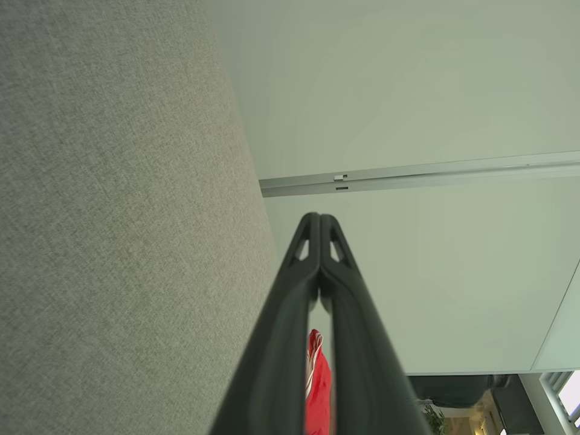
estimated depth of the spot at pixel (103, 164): 16.6 centimetres
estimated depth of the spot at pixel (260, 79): 67.9 centimetres
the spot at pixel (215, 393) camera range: 26.8 centimetres
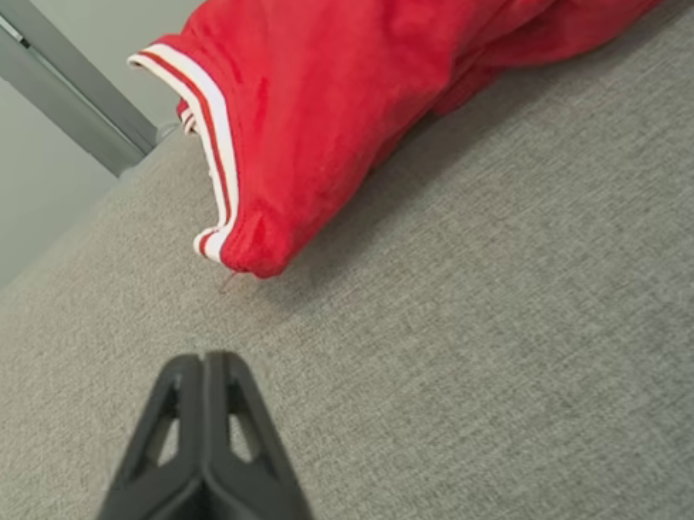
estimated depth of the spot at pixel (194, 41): 31.5 centimetres
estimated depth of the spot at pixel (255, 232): 22.7 centimetres
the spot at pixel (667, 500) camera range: 15.8 centimetres
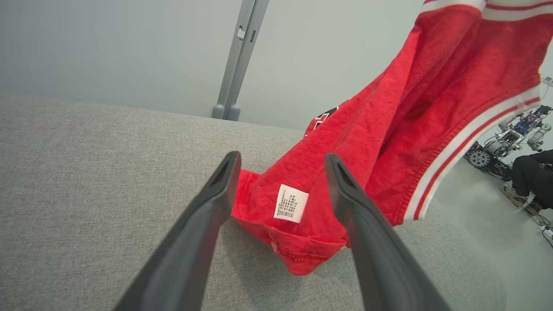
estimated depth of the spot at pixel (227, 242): 22.2 centimetres
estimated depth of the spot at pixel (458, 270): 34.9 centimetres
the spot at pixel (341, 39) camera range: 73.2 centimetres
